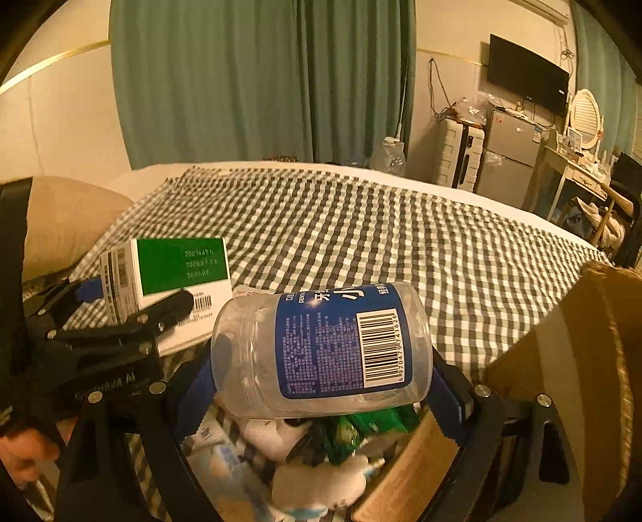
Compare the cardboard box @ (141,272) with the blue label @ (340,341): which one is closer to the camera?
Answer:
the blue label
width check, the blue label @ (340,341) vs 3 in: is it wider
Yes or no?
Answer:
no
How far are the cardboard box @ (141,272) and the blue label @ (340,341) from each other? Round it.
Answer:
5 in
